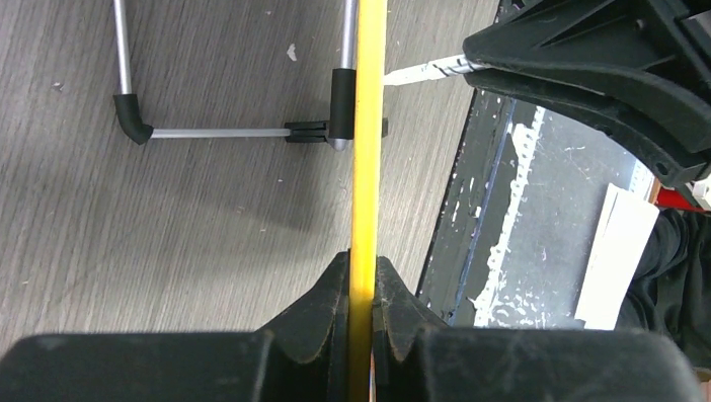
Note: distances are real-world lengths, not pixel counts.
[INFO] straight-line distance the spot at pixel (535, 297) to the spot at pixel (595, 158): 9 inches
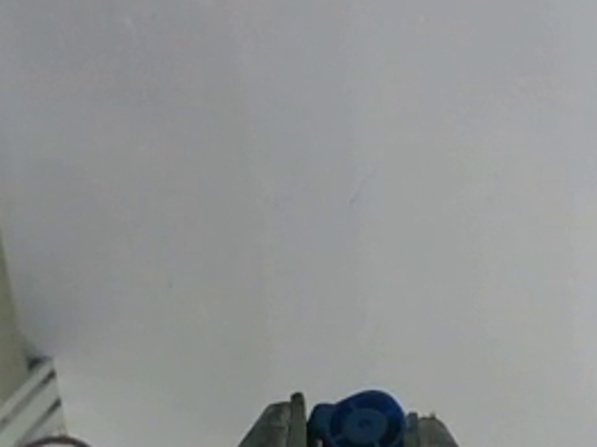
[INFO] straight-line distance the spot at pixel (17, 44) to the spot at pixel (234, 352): 13 inches
